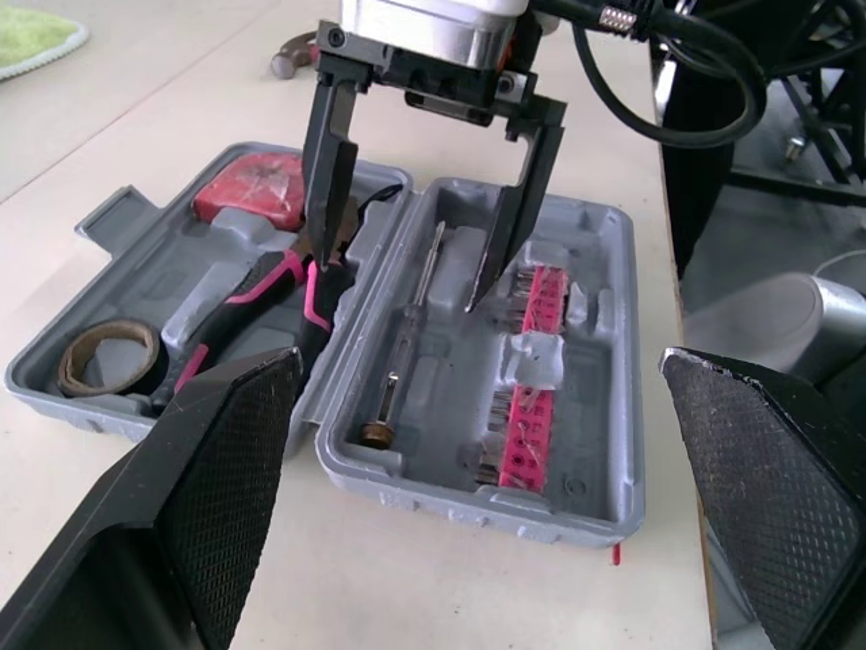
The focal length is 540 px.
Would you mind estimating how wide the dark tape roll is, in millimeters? 41 millimetres
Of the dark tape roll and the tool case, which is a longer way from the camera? The tool case
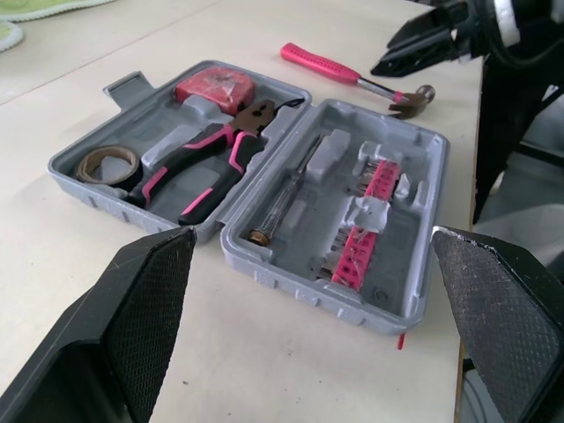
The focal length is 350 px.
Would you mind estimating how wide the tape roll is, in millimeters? 41 millimetres
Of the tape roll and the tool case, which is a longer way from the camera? The tool case
